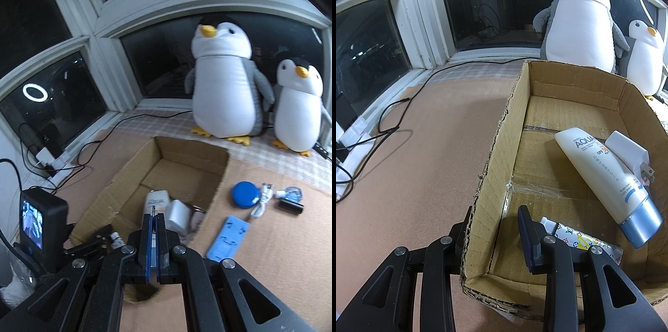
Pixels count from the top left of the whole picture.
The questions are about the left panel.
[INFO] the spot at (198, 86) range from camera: 12.8 inches
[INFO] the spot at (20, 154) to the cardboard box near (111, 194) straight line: 13.8 inches
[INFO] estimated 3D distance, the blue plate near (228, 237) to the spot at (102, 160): 14.7 inches
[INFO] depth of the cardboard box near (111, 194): 10.5 inches
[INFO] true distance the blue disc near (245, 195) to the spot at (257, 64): 12.8 inches
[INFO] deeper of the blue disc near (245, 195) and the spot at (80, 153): The spot at (80, 153)
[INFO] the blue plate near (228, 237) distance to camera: 8.0 inches
